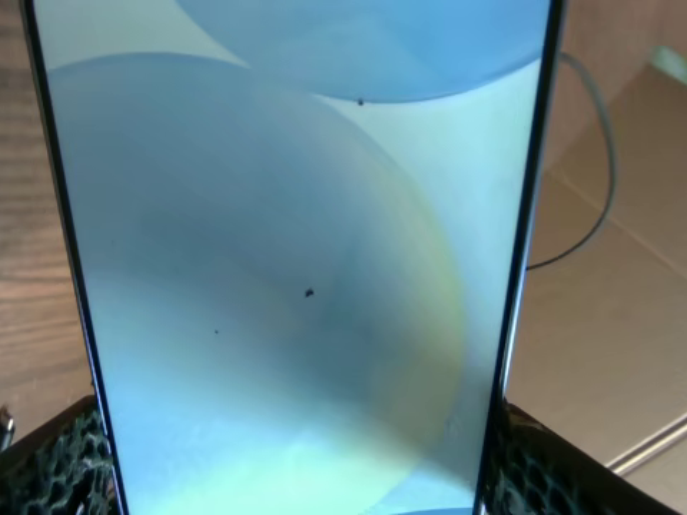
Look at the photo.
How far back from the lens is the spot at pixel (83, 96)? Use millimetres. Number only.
64

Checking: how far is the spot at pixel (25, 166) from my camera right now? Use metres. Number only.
0.142

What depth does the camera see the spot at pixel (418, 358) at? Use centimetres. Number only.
8.4

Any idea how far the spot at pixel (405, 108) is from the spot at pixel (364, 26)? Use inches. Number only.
0.5

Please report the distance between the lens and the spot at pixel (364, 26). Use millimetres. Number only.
65

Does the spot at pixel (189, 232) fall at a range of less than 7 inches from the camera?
yes

